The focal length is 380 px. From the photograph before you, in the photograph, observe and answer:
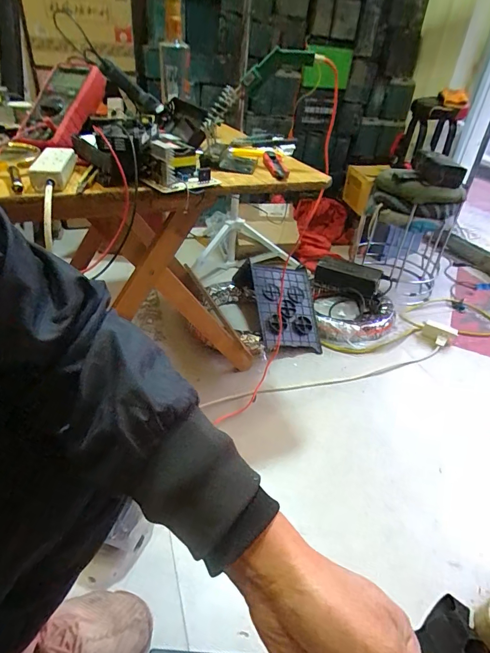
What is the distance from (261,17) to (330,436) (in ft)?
4.527

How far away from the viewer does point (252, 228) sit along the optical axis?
143.0cm

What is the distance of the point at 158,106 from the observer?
81.6 centimetres

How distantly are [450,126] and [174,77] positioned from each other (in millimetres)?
1203

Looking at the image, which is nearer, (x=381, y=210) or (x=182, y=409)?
(x=182, y=409)

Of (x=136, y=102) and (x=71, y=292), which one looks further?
(x=136, y=102)

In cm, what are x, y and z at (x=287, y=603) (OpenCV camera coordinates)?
(2.6, 16.9, 23.1)

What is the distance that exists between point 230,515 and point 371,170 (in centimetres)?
162.1

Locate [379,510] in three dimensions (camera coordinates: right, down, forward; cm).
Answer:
(27.7, 37.8, 78.3)

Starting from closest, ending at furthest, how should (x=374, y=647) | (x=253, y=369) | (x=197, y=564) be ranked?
1. (x=374, y=647)
2. (x=197, y=564)
3. (x=253, y=369)

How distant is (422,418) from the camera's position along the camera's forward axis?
38.13 inches

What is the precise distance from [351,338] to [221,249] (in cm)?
67.0

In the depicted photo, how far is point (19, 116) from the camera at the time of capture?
74.4cm

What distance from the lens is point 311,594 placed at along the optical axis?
0.739ft

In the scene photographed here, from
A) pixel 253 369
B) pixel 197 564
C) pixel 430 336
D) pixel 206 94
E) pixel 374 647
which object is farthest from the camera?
pixel 206 94

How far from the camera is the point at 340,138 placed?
1.751m

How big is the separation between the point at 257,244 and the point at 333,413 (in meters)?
0.750

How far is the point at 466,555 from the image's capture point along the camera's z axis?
27.75 inches

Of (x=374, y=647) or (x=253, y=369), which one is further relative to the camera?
(x=253, y=369)

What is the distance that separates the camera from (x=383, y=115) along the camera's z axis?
160.4cm

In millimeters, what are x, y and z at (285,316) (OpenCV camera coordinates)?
(122, -31, 1135)

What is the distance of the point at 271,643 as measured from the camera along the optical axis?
245mm

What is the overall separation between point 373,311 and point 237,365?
20.99 inches
